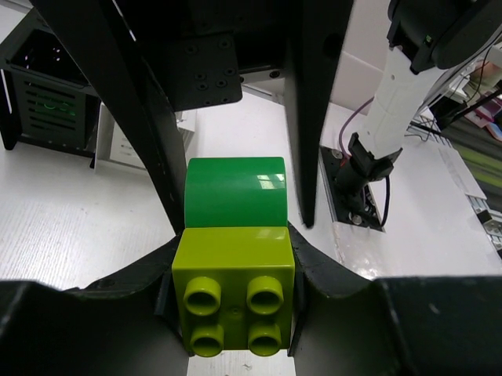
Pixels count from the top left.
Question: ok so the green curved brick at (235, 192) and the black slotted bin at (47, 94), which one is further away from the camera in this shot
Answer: The black slotted bin is further.

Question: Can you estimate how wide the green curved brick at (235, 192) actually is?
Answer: Something like 3.1 centimetres.

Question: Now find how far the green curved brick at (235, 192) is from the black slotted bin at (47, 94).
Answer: It comes to 35.4 centimetres.

